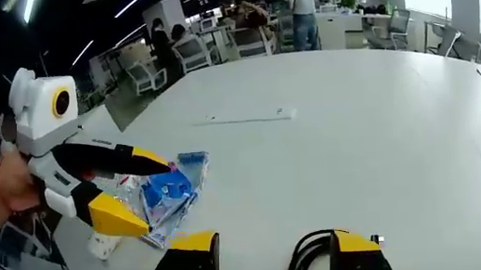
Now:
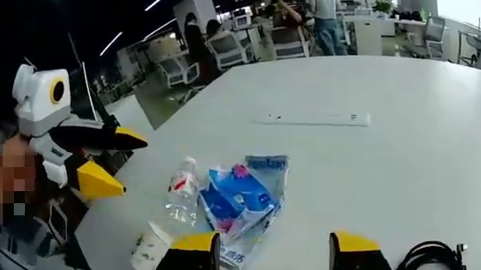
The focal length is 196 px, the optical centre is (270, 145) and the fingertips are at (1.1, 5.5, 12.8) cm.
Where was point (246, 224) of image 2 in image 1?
[167, 210]
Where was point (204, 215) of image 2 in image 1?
[142, 206]
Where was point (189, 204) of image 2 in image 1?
[131, 197]
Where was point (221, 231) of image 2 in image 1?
[151, 217]
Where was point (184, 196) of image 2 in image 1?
[127, 190]
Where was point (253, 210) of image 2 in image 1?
[174, 198]
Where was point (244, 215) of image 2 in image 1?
[164, 202]
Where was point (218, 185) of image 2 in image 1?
[152, 179]
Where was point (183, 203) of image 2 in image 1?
[126, 196]
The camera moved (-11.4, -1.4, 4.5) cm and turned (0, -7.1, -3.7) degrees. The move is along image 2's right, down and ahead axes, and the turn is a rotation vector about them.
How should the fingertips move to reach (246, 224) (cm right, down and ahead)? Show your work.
Match in image 1: (167, 210)
Lens distortion: too large to triangulate
Depth by eye ≈ 27.3 cm
Right of the camera ≈ -3.6 cm
Down from the camera ≈ 11.8 cm
From the fingertips = (right, down, depth) − fingertips = (-3.6, 11.8, 27.3) − (1.1, 5.5, 12.8) = (-4.7, 6.3, 14.5) cm
Would closing now pinch that exact spot? no
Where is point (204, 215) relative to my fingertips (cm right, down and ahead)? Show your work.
Match in image 1: (142, 206)
Lens distortion: too large to triangulate
Depth by eye ≈ 31.6 cm
Right of the camera ≈ -11.6 cm
Down from the camera ≈ 12.4 cm
From the fingertips = (right, down, depth) − fingertips = (-11.6, 12.4, 31.6) − (1.1, 5.5, 12.8) = (-12.7, 6.9, 18.8) cm
Would closing now pinch that exact spot? no
